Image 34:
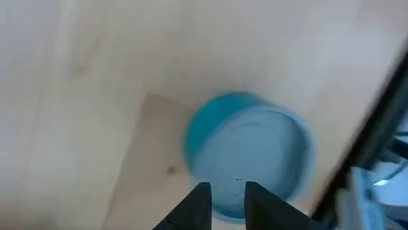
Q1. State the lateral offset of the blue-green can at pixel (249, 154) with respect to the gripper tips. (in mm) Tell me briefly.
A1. From here, 16 millimetres right.

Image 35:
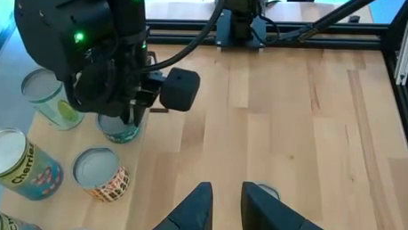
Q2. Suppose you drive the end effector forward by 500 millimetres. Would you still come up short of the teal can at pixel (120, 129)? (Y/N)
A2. N.

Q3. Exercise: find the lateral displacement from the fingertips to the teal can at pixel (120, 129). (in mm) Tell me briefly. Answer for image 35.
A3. Maybe 130 millimetres left.

